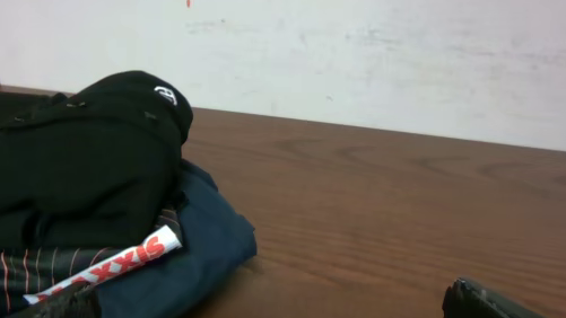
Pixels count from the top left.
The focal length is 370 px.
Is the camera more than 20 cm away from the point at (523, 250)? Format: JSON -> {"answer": true}
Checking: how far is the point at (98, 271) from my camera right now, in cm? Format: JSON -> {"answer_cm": 20.5}
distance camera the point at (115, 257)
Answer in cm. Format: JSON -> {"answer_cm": 20.8}
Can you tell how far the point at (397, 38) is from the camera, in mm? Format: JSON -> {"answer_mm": 555}
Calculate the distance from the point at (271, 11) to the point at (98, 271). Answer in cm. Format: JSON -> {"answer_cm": 45.8}
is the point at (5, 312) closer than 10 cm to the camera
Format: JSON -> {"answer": false}
